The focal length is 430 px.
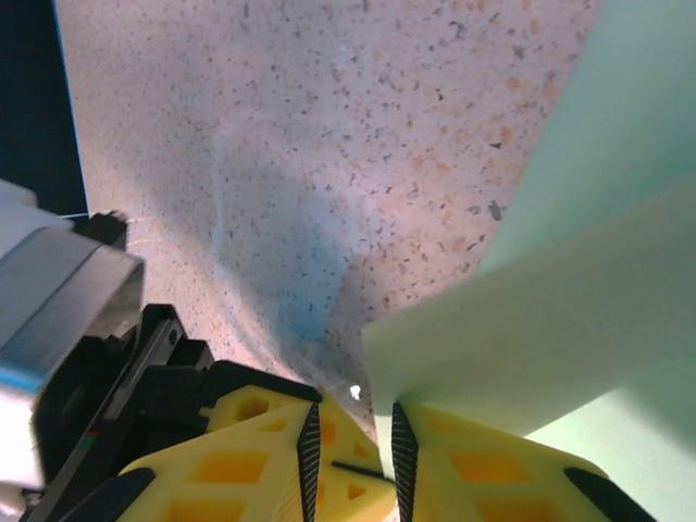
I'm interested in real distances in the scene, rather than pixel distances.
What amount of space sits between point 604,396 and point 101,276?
112mm

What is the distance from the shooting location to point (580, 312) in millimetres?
80

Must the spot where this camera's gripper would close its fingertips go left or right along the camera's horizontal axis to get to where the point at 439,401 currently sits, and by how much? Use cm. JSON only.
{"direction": "right", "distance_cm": 2.0}

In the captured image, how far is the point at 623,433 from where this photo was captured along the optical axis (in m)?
0.091

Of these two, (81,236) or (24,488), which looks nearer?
(81,236)

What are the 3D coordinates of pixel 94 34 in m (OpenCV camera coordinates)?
(-0.210, -0.190, 0.346)

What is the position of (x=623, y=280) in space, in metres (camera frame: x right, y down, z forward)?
(0.050, 0.003, 0.078)

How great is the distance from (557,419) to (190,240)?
23.8cm

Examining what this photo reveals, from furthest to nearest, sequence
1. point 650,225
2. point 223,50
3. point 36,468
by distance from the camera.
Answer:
point 223,50
point 36,468
point 650,225

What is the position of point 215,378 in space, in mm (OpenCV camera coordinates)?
(-45, 38, 142)

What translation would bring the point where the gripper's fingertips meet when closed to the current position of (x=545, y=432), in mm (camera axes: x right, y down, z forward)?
(47, 7, 12)

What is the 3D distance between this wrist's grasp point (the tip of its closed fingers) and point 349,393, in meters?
0.082

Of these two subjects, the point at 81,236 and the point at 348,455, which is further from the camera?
the point at 348,455

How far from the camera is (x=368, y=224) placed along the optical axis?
14.4cm

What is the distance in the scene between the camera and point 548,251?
0.278ft

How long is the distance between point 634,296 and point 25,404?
118mm

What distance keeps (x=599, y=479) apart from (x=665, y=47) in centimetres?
7.3

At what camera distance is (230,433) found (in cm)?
7.4

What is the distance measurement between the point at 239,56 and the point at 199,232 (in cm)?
11.4

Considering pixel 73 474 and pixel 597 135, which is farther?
pixel 73 474

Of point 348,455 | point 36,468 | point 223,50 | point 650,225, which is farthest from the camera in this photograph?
point 223,50

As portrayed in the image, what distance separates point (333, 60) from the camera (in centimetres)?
14.0

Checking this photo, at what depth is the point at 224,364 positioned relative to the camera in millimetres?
147

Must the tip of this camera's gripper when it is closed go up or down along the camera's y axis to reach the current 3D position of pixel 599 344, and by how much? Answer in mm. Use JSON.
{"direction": "up", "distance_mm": 19}

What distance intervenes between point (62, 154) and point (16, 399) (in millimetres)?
558

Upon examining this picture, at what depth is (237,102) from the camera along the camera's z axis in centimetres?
19.3

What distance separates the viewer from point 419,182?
123 mm
